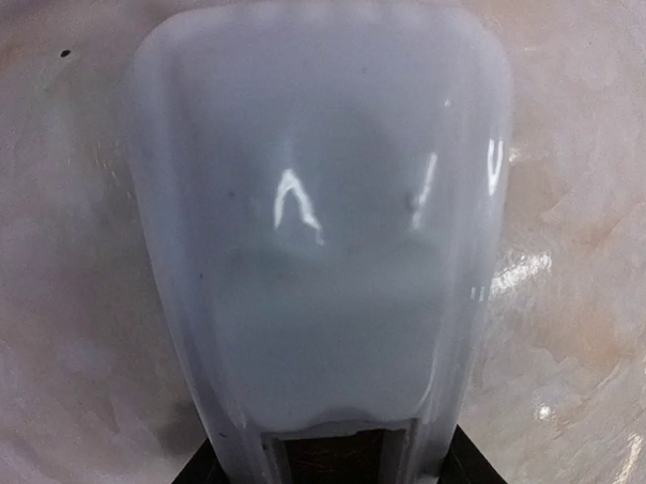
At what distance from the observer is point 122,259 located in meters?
0.082

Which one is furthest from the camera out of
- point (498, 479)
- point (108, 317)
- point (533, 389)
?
point (533, 389)

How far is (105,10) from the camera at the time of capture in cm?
6.8

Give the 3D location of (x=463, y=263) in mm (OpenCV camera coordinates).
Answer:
(34, 5, 88)

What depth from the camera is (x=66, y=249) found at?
0.080m

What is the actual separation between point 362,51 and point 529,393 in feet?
0.378

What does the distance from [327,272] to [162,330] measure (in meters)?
0.049

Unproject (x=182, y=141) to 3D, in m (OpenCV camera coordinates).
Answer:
(-0.027, -0.019, 0.067)

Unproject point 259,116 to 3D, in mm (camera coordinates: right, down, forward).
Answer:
(-11, -23, 65)

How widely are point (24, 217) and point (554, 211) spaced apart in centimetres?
14.3

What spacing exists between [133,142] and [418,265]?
0.066 meters

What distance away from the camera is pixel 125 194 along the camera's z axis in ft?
0.260

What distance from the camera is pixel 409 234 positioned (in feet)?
0.235

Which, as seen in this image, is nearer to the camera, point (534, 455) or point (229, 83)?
point (229, 83)

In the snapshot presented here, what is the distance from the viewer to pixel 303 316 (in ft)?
0.220

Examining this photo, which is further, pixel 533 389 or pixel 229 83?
pixel 533 389

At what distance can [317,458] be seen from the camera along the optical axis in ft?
0.238

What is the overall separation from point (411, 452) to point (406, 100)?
0.247 ft

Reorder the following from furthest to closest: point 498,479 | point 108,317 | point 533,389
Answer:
point 533,389 > point 108,317 > point 498,479

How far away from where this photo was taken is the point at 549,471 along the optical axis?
122 millimetres

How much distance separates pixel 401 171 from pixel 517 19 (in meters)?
0.059

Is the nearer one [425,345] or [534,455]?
[425,345]

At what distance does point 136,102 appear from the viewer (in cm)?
7.1
